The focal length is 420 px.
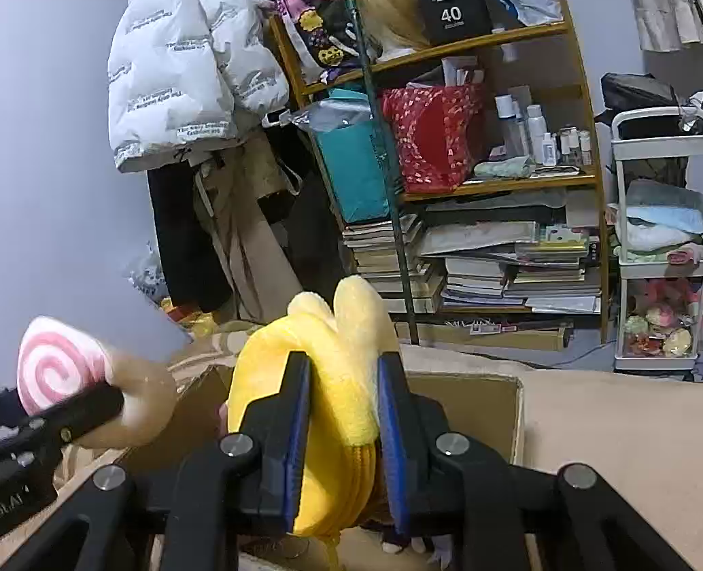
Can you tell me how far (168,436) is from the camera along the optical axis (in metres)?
0.285

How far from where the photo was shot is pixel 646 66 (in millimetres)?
742

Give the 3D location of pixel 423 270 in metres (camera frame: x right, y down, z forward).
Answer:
(0.186, -0.039, 1.078)

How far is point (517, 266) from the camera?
1.017 meters

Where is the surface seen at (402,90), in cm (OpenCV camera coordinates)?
(11.6, -43.7, 86.7)

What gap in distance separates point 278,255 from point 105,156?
0.655m

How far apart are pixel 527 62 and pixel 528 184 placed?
1.256ft

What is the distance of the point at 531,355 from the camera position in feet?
3.285

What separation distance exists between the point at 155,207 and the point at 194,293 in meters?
0.271

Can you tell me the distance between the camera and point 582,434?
293 millimetres

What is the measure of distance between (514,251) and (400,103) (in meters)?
0.442

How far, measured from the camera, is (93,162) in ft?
3.570

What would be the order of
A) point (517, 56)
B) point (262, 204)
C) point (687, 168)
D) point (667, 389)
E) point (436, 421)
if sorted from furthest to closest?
point (262, 204) → point (517, 56) → point (687, 168) → point (667, 389) → point (436, 421)

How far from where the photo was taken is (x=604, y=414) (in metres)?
0.300

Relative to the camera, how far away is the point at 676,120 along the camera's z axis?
0.496 m

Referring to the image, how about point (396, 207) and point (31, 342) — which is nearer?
point (31, 342)

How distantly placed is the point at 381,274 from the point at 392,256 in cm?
7.5

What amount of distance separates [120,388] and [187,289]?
1050 millimetres

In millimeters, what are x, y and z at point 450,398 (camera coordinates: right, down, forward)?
(63, 73, 258)

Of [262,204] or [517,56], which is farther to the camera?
[262,204]

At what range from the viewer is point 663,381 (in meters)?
0.306

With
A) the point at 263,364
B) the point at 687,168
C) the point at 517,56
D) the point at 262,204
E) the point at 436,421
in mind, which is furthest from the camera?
the point at 262,204
